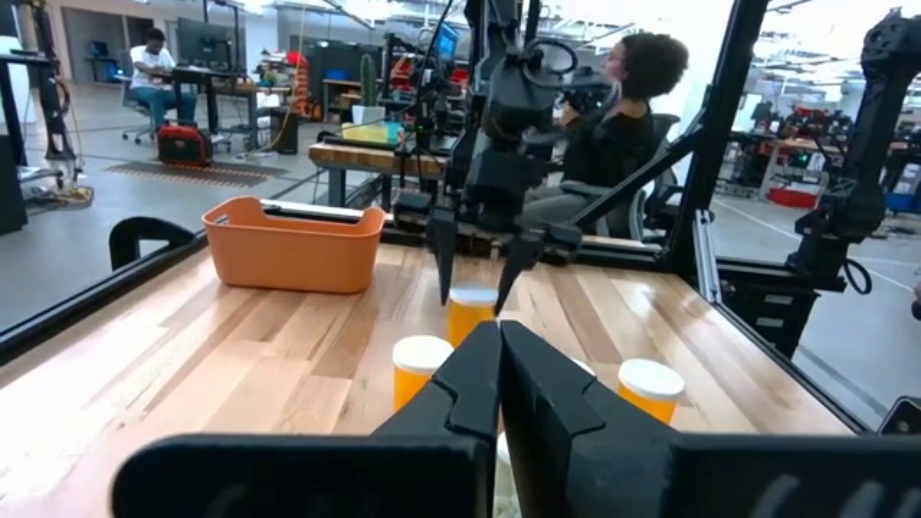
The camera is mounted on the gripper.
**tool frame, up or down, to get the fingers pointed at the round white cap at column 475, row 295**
down

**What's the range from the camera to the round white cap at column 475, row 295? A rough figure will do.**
about 441 mm

